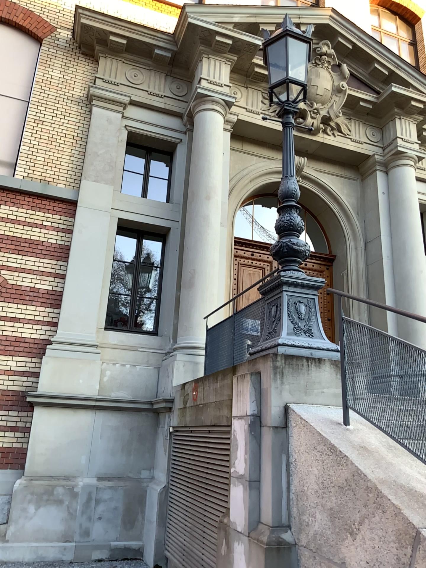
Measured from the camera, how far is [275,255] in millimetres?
4547

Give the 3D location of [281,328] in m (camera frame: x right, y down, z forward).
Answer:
(0.60, 0.44, 4.07)

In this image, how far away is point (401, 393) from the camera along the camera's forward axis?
2.92 meters

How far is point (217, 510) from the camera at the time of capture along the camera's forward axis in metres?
4.43

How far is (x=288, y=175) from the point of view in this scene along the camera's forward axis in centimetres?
474

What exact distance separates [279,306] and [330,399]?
92 cm

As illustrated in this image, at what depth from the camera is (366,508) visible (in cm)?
258

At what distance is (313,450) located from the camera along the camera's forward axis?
321 cm

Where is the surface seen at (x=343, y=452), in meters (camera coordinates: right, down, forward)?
(0.81, 1.07, 2.89)

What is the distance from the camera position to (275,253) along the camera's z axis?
455 cm

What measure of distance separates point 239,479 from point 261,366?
0.87 meters

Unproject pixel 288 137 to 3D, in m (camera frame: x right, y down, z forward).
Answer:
(0.77, -1.43, 4.78)

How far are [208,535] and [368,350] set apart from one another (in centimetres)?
257

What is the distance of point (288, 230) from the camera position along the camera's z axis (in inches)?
177

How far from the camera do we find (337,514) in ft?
9.32
